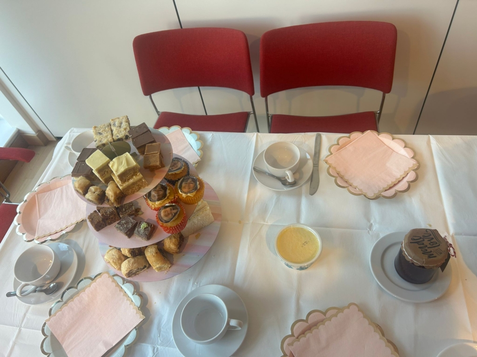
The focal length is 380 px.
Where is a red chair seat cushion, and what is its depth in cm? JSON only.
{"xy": [324, 123], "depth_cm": 134.2}
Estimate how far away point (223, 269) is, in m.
0.838
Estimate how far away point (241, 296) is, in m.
0.799
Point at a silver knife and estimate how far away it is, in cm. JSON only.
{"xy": [315, 165], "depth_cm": 96.3}
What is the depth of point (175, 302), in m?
0.807
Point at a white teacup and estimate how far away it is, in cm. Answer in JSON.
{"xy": [206, 319], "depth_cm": 75.1}
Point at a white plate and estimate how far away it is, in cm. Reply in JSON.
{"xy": [396, 281], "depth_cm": 76.5}
